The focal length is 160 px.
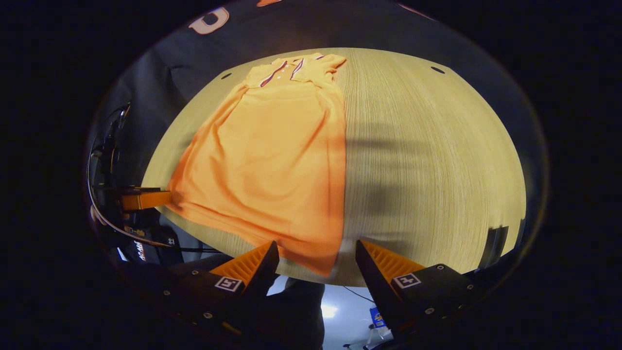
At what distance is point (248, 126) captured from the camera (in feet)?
0.756

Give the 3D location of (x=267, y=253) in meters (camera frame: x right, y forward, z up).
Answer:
(-0.039, 0.119, -0.074)

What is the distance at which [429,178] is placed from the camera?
0.152 m

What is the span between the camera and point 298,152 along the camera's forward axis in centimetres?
19.1

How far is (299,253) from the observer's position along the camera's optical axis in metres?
0.146

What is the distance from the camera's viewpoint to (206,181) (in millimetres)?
198

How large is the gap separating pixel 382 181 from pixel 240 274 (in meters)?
0.169

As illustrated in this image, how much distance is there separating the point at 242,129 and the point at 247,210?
6.11 inches

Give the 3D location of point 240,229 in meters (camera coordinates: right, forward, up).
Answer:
(-0.086, 0.166, -0.069)

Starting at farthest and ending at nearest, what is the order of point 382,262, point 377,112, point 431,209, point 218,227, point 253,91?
point 253,91 → point 377,112 → point 218,227 → point 431,209 → point 382,262

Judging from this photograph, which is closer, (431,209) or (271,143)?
(431,209)

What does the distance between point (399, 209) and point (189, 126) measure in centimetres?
53.3

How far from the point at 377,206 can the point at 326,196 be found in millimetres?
56

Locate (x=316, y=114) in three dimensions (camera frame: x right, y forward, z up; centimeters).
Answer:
(0.6, 21.5, 10.9)

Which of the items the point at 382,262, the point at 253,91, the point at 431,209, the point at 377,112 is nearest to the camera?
the point at 382,262

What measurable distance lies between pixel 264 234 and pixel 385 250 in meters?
0.126

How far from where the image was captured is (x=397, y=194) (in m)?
0.154

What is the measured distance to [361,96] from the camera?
0.228 metres

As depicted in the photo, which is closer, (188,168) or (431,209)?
(431,209)

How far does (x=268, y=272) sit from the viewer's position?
10.7cm

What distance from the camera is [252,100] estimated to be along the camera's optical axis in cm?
26.3

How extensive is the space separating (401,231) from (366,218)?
44mm

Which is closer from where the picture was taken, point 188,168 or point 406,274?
point 406,274
